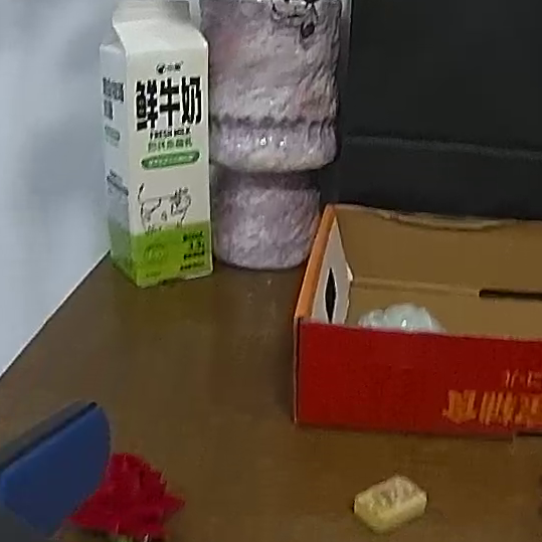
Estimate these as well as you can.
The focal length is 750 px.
If you covered the right half of this photo with your hand, would most of the black paper bag @ [494, 75] still be visible? Format: JSON -> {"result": "no"}
Which image direction, right or left, takes a centred tool toward the small beige block @ [390, 503]? Format: JSON -> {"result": "right"}
